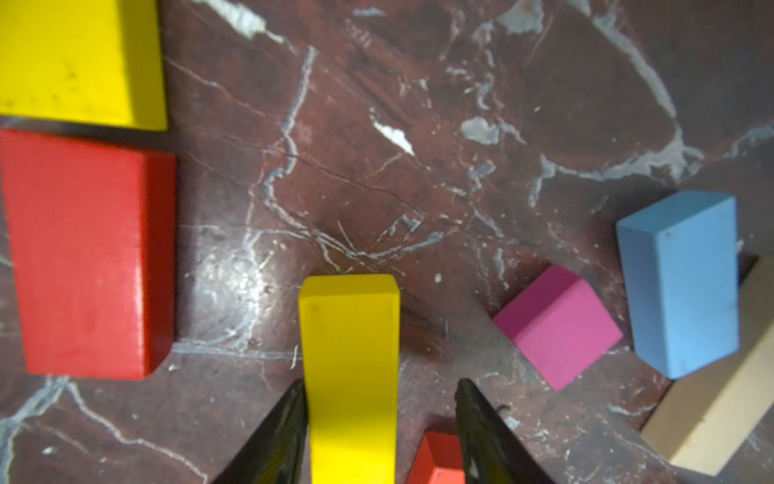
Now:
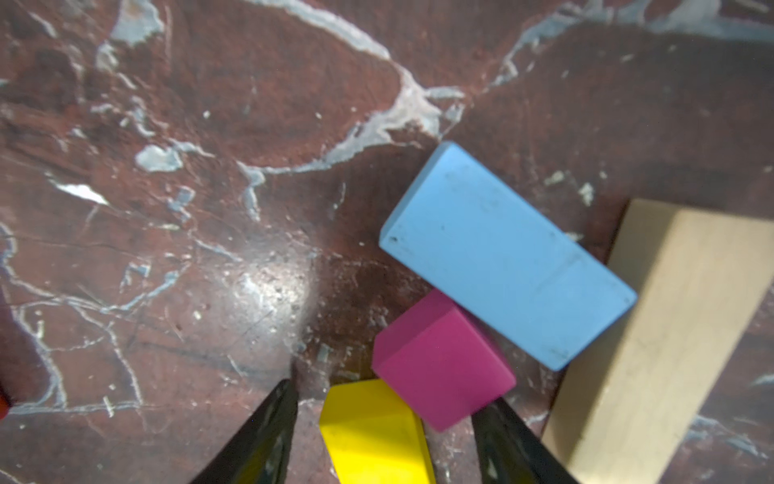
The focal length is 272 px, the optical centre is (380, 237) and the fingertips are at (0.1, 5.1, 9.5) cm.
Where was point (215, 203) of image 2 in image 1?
[506, 182]
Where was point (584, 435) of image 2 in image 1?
[687, 441]
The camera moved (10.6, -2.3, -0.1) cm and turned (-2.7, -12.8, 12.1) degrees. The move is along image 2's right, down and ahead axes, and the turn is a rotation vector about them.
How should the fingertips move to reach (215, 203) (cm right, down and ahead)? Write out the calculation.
Same point in image 1: (506, 182)
Lens distortion: small
Corrected for the turn = (506, 182) rotated by (2.7, 12.8, -12.1) degrees = (573, 123)
Parallax in x = 573 - 215 = 358 px
Pixels from centre = 573 - 380 = 193 px
Depth = (focal length × move right - pixels from centre × move ahead) / parallax = (272 × 10.6 - 193 × (-0.1)) / 358 = (2883.2 - (-19.3)) / 358 = 2902.5 / 358 = 8.1 cm
Right of the camera = (x - centre x) × depth / focal length = (215 - 380) × 8.1 / 272 = -4.9 cm
Down from the camera = (y - centre y) × depth / focal length = (203 - 237) × 8.1 / 272 = -1.0 cm
Offset = (right, down, depth) - fingertips = (-4.9, -1.0, 8.1) - (0.1, 5.1, 9.5) = (-5.0, -6.1, -1.4) cm
Would closing now pinch that exact spot? no
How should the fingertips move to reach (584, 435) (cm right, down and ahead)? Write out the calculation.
Same point in image 1: (687, 441)
Lens distortion: small
Corrected for the turn = (687, 441) rotated by (2.7, 12.8, -12.1) degrees = (915, 397)
Parallax in x = 915 - 584 = 331 px
Pixels from centre = 915 - 380 = 535 px
Depth = (focal length × move right - pixels from centre × move ahead) / parallax = (272 × 10.6 - 535 × (-0.1)) / 331 = (2883.2 - (-53.5)) / 331 = 2936.7 / 331 = 8.9 cm
Right of the camera ≈ 6.6 cm
Down from the camera ≈ 6.0 cm
Offset = (right, down, depth) - fingertips = (6.6, 6.0, 8.9) - (0.1, 5.1, 9.5) = (6.5, 0.9, -0.6) cm
Would closing now pinch that exact spot? no
